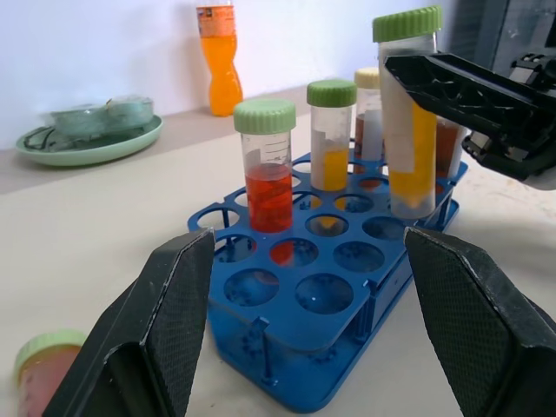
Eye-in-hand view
the light green cap near (328, 93) range from camera (millimeters)	220
the light green cap near (328, 93) longest visible dimension (millimeters)	33
